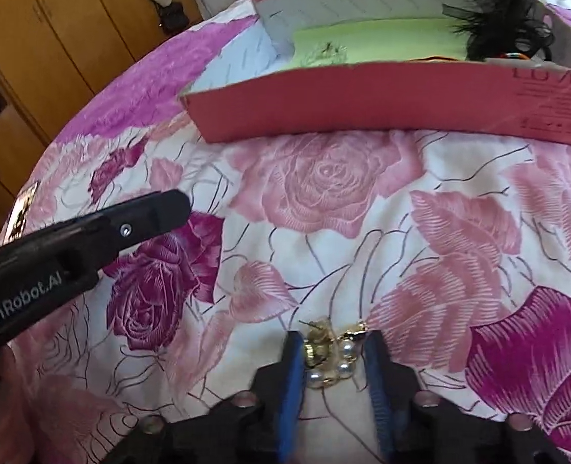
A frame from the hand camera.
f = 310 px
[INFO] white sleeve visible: No
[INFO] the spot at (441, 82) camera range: 13 cm
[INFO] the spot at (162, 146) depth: 25 cm
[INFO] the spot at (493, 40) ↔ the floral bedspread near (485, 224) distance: 17 cm
